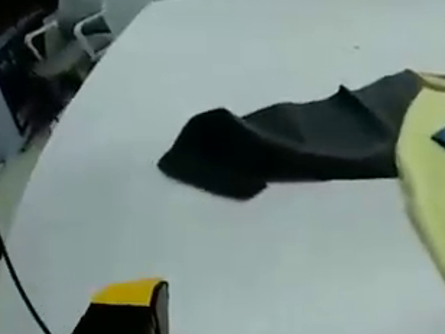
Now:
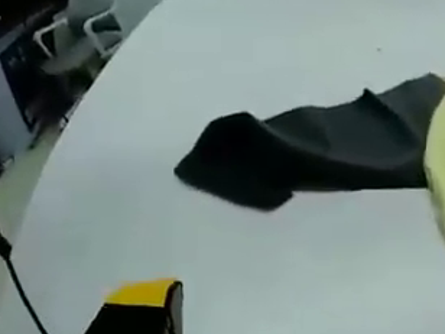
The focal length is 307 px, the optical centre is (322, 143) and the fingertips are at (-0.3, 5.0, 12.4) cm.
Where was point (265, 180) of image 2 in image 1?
[242, 173]
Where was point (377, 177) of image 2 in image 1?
[349, 168]
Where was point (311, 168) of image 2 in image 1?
[285, 160]
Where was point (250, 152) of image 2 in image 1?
[228, 146]
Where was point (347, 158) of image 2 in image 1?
[320, 150]
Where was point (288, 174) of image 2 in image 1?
[263, 166]
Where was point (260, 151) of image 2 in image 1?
[237, 145]
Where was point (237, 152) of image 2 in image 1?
[216, 147]
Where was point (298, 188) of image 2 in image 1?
[272, 179]
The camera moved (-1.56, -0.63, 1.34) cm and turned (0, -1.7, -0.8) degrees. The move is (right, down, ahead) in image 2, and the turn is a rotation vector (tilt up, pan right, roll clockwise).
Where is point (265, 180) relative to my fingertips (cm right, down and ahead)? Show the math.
Match in image 1: (242, 173)
Lens distortion: too large to triangulate
Estimated depth: about 25.1 cm
Right of the camera = (x - centre x) * depth / focal length = (265 - 322) * 25.1 / 307 = -4.7 cm
Down from the camera = (y - centre y) * depth / focal length = (180 - 143) * 25.1 / 307 = 3.0 cm
From the fingertips = (right, down, depth) - fingertips = (-4.7, 3.0, 25.1) - (-0.3, 5.0, 12.4) = (-4.4, -2.0, 12.7) cm
Would the fingertips close on that exact spot? no
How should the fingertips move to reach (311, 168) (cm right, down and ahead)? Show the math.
Match in image 1: (285, 160)
Lens distortion: small
With the camera's turn undone = (285, 160) rotated by (0, 1.7, 0.8) degrees = (294, 159)
Parallax in x = 294 - 311 = -17 px
Pixels from centre = 294 - 322 = -28 px
Depth = (focal length * move right - pixels from centre * move ahead) / parallax = (307 * (-1.56) - (-28) * 1.34) / (-17) = (-478.92 - (-37.52)) / (-17) = -441.4 / (-17) = 26.0 cm
Right of the camera = (x - centre x) * depth / focal length = (311 - 322) * 26.0 / 307 = -0.9 cm
Down from the camera = (y - centre y) * depth / focal length = (168 - 143) * 26.0 / 307 = 2.1 cm
From the fingertips = (right, down, depth) - fingertips = (-0.9, 2.1, 26.0) - (-0.3, 5.0, 12.4) = (-0.6, -2.9, 13.6) cm
Would the fingertips close on that exact spot? no
